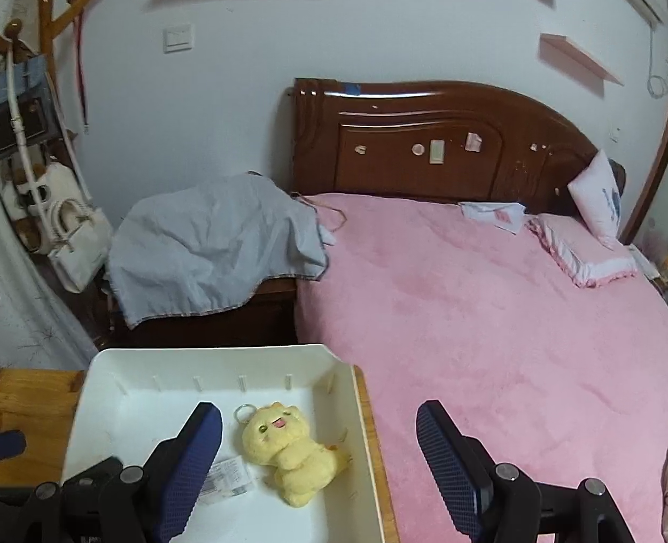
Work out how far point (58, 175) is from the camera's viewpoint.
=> The depth is 23.2 inches.
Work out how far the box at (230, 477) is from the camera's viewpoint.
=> The depth is 10.8 inches.
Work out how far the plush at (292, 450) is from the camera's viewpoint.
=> The depth is 11.4 inches.
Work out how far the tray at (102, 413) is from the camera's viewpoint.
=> The depth is 11.6 inches.
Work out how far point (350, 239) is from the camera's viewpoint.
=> The depth is 34.3 inches.
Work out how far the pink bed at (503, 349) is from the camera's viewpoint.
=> The depth is 25.6 inches.
